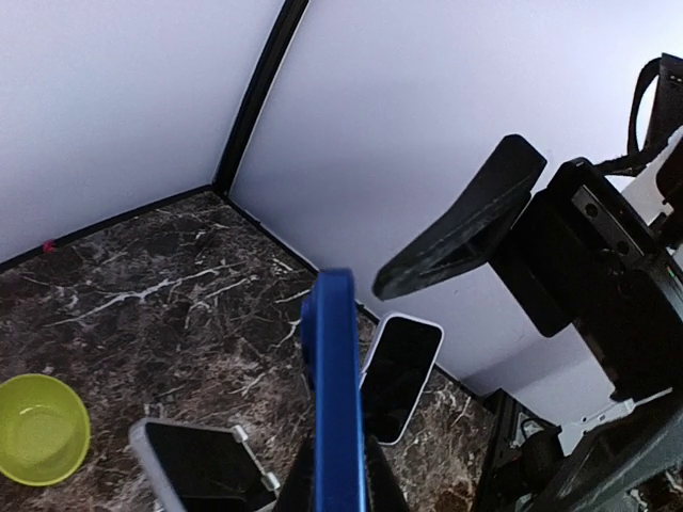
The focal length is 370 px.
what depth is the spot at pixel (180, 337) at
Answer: 44.3 centimeters.
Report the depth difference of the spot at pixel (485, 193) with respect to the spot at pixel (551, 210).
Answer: -2.0 centimeters.
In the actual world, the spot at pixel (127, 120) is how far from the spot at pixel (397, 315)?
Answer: 46.3 centimeters.
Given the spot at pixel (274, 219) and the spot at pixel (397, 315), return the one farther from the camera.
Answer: The spot at pixel (274, 219).
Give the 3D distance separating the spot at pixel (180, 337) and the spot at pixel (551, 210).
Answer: 44.0 centimeters.
